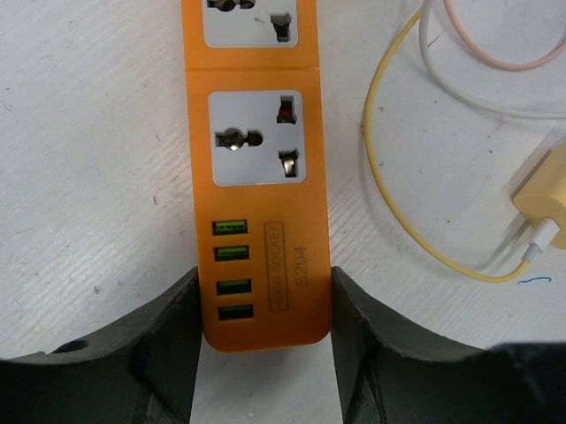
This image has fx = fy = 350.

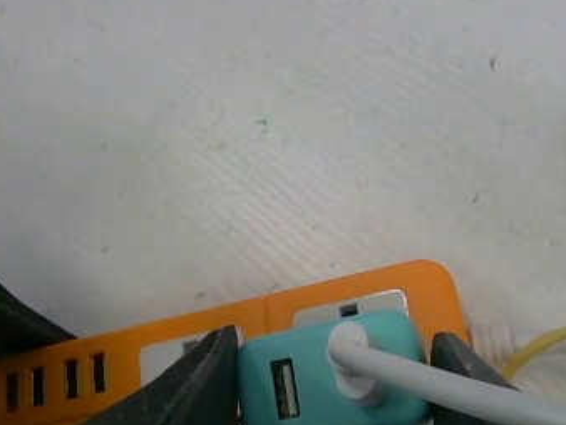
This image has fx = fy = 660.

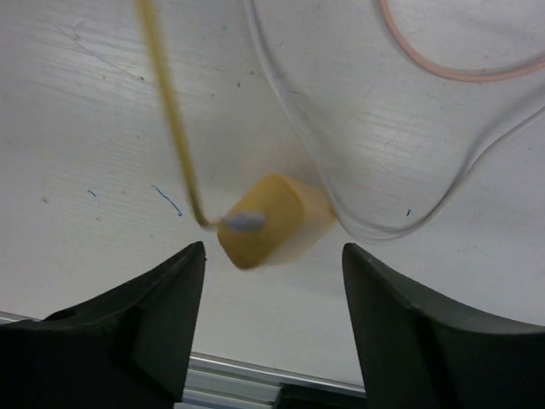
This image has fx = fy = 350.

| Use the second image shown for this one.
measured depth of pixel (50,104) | 29.0 cm |
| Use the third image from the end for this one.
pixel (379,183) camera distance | 16.8 cm |
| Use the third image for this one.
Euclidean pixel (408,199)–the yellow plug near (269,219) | 8.9 cm |
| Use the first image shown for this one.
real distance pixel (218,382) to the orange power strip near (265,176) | 9.7 cm |
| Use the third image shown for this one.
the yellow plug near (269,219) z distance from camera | 13.6 cm |
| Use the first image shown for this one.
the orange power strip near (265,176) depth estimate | 12.6 cm |
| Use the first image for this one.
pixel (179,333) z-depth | 10.3 cm |
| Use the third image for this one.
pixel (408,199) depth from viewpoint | 18.5 cm |
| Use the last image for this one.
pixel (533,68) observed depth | 14.8 cm |
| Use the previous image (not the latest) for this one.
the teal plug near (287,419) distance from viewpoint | 12.9 cm |
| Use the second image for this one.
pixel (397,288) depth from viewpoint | 18.3 cm |
